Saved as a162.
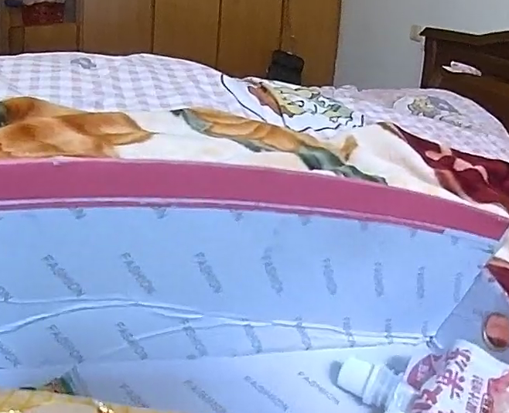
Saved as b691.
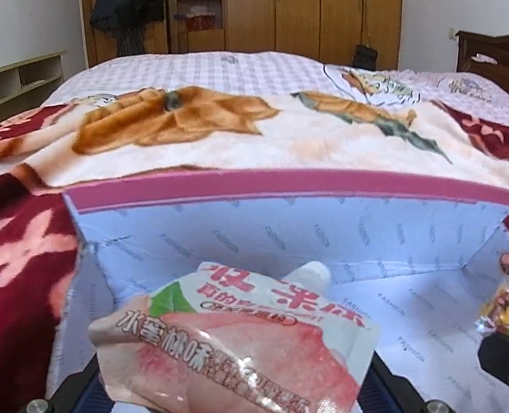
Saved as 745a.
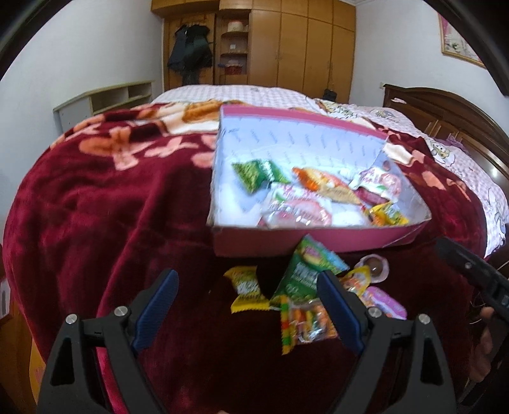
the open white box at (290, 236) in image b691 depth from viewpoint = 6.7 inches
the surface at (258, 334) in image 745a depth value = 5.4 inches
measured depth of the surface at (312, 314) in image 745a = 5.5 inches
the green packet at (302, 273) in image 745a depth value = 6.3 inches
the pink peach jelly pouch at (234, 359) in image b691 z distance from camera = 2.7 inches
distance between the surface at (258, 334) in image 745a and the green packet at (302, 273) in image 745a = 2.5 inches
